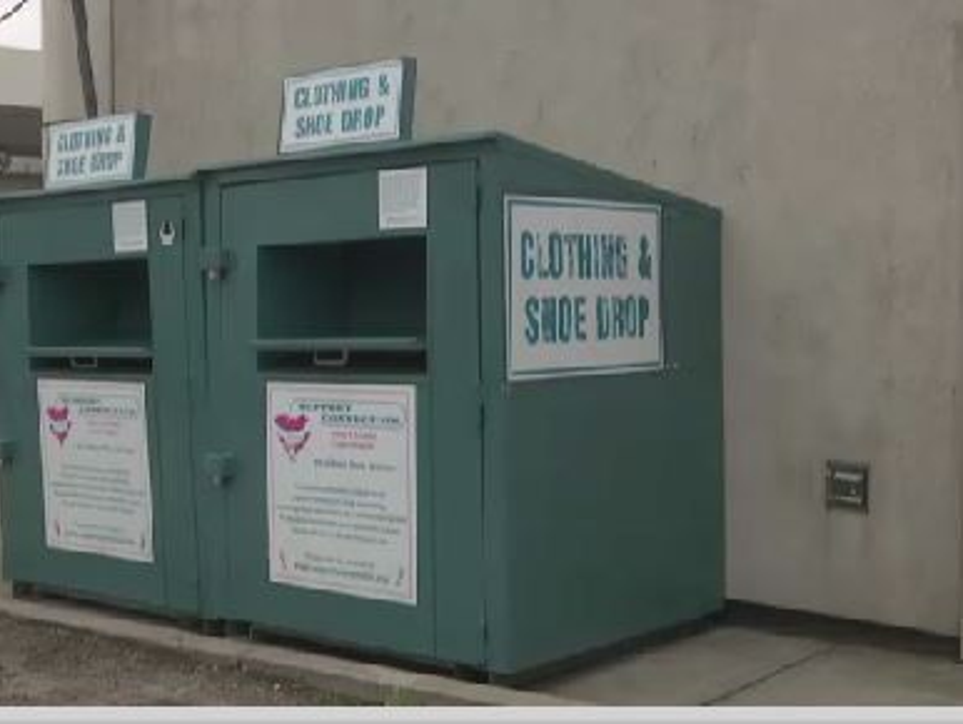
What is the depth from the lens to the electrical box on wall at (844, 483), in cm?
613.3
